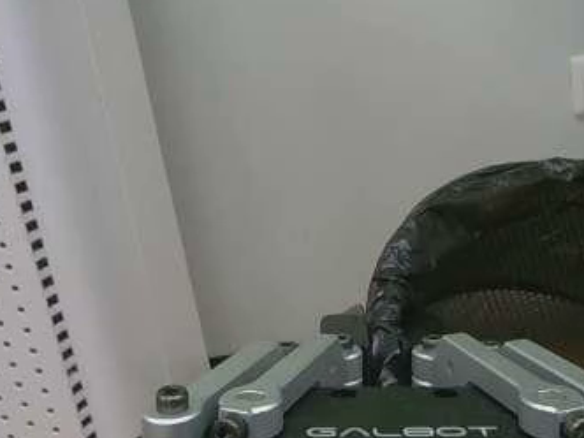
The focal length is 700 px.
Please report the distance between the lens and the spot at [46, 53].
Answer: ~0.481 m
Please report the distance between the lens and the spot at [347, 85].
Answer: ~0.971 m
Please report the distance between the lens and the spot at [298, 101].
Answer: ~0.982 m
Please report the distance between the lens and the spot at [570, 95].
Answer: ~0.952 m
